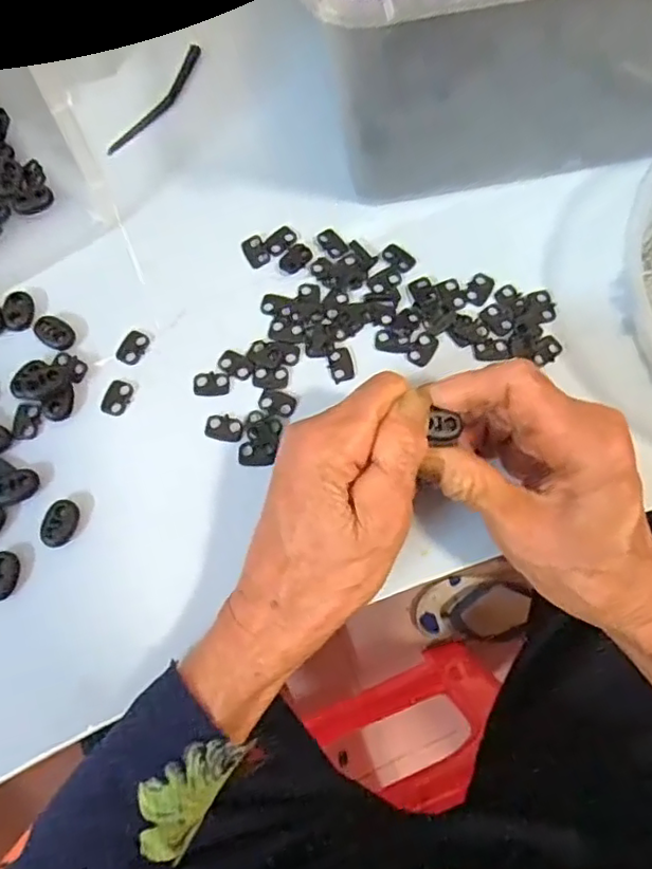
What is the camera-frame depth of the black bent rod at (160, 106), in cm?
36.5
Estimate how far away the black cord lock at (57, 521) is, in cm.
29.6
